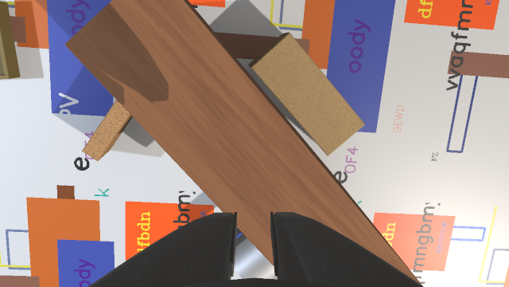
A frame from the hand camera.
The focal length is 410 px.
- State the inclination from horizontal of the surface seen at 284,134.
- Approx. 0 deg.
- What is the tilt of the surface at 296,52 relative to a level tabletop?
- Approx. 0 deg.
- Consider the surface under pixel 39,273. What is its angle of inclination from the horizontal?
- Approx. 0 deg.
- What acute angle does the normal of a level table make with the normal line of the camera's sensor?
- Approx. 14 deg.
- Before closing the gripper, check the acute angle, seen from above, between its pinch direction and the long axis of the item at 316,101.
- Approx. 49 deg.
